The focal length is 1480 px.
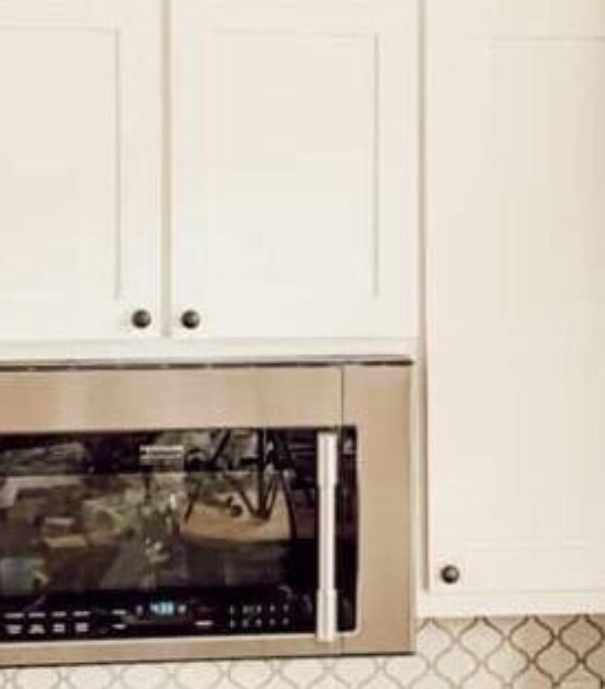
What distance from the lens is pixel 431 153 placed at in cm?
213

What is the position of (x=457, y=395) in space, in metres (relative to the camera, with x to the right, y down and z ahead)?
(0.23, 0.07, 2.16)

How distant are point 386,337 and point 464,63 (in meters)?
0.42

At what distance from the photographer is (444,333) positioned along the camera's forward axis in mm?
2154

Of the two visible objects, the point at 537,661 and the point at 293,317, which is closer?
the point at 293,317

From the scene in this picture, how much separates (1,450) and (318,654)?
1.73 feet

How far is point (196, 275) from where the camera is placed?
83.0 inches

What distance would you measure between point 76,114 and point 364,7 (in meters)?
0.44

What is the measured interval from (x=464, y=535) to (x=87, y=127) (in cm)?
80

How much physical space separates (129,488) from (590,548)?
26.6 inches

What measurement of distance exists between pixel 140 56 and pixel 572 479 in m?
0.88

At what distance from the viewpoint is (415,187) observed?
2.14 m

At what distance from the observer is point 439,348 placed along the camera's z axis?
7.08 feet

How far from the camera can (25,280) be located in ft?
6.88

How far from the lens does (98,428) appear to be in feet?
6.83

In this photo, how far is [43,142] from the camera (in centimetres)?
208

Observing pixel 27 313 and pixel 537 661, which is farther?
pixel 537 661

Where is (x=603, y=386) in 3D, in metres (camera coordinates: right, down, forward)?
(0.44, 0.06, 2.18)

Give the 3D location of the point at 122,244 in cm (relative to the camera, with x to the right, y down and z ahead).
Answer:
(-25, -14, 210)

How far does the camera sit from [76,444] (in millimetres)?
2091

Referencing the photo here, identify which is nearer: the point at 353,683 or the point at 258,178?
the point at 258,178
